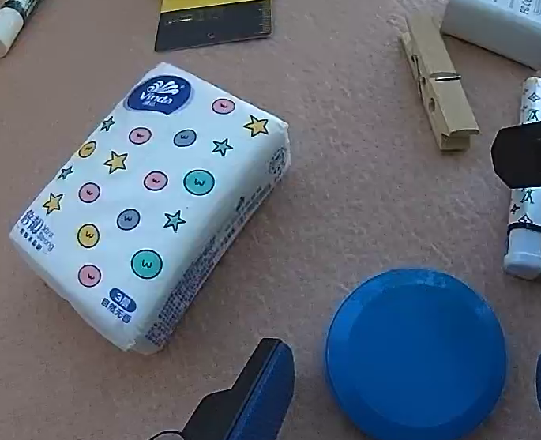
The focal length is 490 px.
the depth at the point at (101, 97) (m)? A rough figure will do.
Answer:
0.18 meters
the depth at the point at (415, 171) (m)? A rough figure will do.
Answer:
0.16 meters
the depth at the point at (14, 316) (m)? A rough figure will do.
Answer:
0.15 meters
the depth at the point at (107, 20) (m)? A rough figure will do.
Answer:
0.20 meters
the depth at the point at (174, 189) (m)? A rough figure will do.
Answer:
0.13 meters
